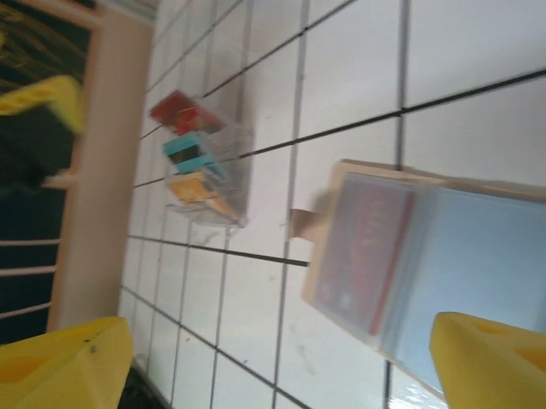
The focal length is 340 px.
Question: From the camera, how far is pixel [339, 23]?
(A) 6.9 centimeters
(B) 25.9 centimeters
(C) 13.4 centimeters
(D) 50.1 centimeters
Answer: B

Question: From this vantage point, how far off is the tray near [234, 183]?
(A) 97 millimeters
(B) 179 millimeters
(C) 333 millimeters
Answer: C

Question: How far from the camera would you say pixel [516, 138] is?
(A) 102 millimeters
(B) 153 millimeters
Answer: B

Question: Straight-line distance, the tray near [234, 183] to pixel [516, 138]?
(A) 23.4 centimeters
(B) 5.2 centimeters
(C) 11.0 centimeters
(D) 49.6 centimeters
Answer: A

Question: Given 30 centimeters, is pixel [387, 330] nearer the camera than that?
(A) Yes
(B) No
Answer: A

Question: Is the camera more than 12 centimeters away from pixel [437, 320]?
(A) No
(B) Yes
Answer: A

